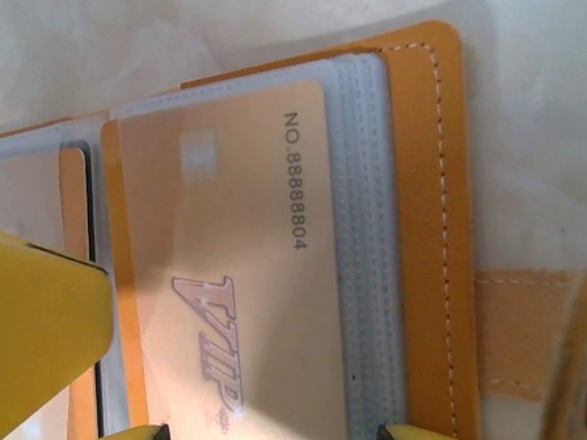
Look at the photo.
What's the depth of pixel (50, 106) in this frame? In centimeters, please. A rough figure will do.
approximately 15cm
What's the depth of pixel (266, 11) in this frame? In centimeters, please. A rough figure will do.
approximately 11cm
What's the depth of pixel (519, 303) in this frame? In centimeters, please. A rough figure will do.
approximately 9cm
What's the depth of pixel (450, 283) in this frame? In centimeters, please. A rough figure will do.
approximately 9cm
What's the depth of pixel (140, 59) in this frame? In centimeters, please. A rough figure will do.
approximately 13cm
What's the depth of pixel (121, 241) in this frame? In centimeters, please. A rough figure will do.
approximately 12cm
